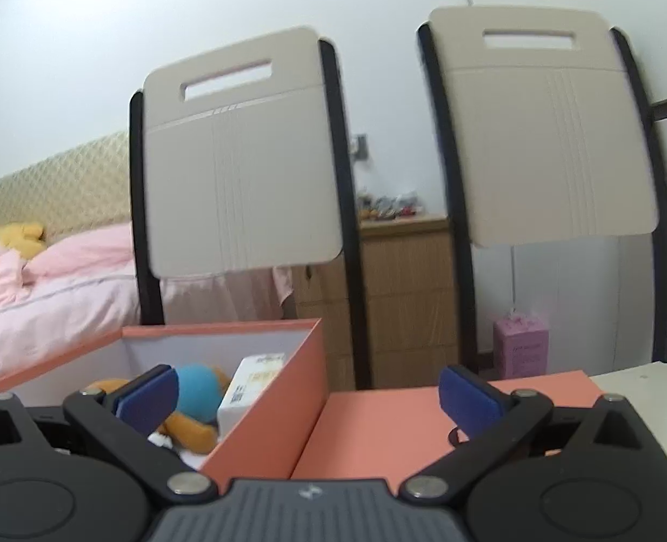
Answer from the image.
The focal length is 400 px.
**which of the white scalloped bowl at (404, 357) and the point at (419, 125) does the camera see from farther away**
Not in this picture

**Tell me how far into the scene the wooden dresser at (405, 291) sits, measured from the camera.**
97.2 cm

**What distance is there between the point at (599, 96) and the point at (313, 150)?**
41.7 cm

